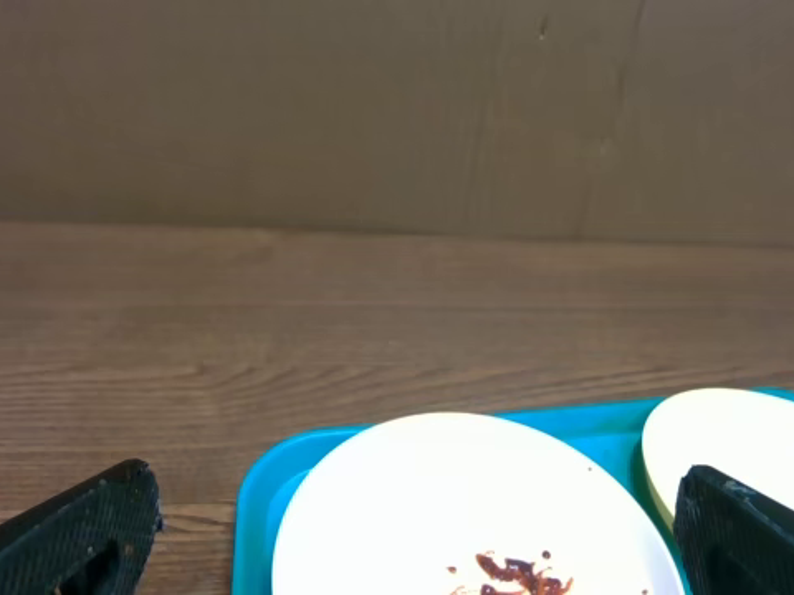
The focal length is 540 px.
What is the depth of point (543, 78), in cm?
54.4
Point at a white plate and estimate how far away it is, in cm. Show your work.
Position in the image: (450, 486)
Endpoints: (290, 504), (636, 504)
Size in pixels = 636 − 290 = 346 px
Real size ≈ 17.9 cm
Depth = focal length × real size ÷ size in pixels = 540 × 17.9 ÷ 346 = 27.9 cm
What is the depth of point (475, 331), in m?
0.46
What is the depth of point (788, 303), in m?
0.56
